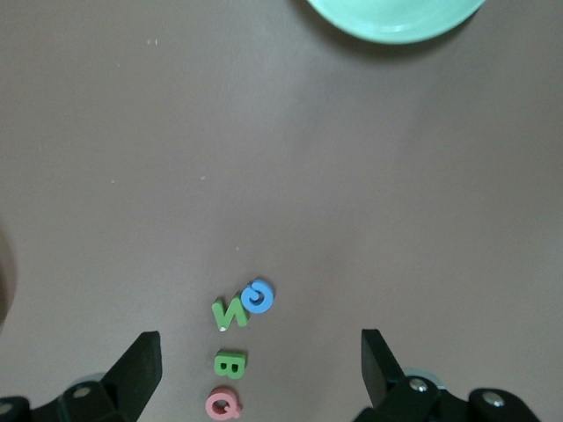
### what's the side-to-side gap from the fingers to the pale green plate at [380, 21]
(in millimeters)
99 right

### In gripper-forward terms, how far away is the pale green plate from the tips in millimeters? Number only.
163

